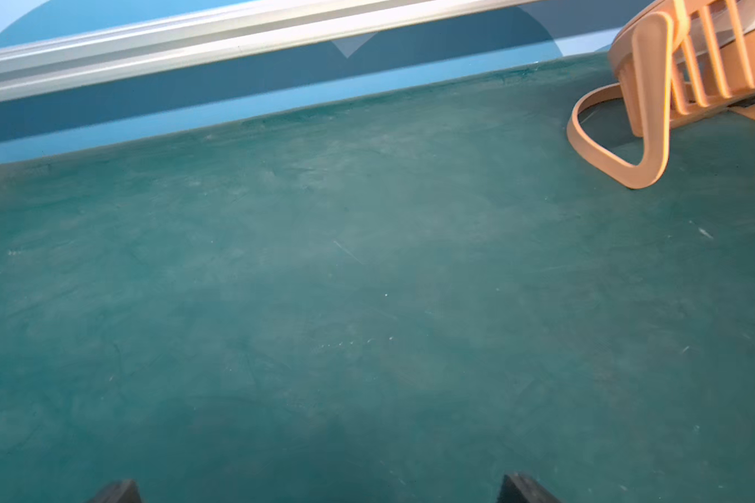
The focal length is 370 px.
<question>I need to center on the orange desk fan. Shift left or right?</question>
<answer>right</answer>
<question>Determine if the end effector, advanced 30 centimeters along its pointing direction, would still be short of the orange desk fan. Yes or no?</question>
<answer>no</answer>
